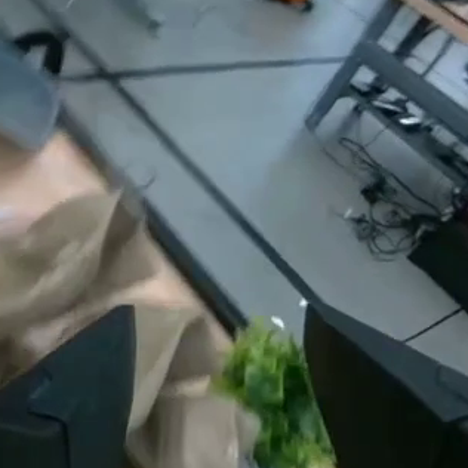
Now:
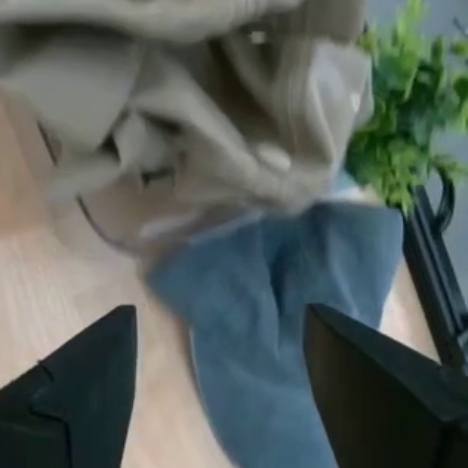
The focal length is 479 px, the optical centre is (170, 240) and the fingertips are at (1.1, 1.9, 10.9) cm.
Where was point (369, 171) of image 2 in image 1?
[281, 466]
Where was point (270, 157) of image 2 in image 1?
out of view
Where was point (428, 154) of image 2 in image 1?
[320, 444]
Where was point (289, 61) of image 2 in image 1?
[167, 441]
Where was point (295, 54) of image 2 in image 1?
[170, 436]
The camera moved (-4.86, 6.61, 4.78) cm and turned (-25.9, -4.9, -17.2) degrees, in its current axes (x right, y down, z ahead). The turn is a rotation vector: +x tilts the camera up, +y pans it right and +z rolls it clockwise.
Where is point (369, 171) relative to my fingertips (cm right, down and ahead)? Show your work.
Match in image 1: (281, 466)
Lens distortion: small
Without the rotation = (281, 466) rotated by (25.9, 4.9, 17.2) degrees = (275, 265)
Shift in x = 275 - 369 = -94 px
Pixels from centre = 275 - 170 = 105 px
Depth = (focal length * move right - pixels from centre * move ahead) / shift = (479 * (-4.86) - 105 * 4.78) / (-94) = (-2327.94 - 501.9) / (-94) = -2829.84 / (-94) = 30.1 cm
Right of the camera = (x - centre x) * depth / focal length = (369 - 170) * 30.1 / 479 = 12.5 cm
Down from the camera = (y - centre y) * depth / focal length = (171 - 240) * 30.1 / 479 = -4.3 cm
Offset = (right, down, depth) - fingertips = (12.5, -4.3, 30.1) - (1.1, 1.9, 10.9) = (11.4, -6.2, 19.2) cm
Between the fingers? no
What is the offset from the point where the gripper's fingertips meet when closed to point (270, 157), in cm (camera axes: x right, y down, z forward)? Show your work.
Match in image 1: out of view, so can't triangulate
Depth ~ 19.3 cm
Right of the camera = (x - centre x) * depth / focal length = (270 - 170) * 19.3 / 479 = 4.0 cm
Down from the camera = (y - centre y) * depth / focal length = (157 - 240) * 19.3 / 479 = -3.3 cm
Offset = (right, down, depth) - fingertips = (4.0, -3.3, 19.3) - (1.1, 1.9, 10.9) = (2.9, -5.2, 8.4) cm
Between the fingers? no
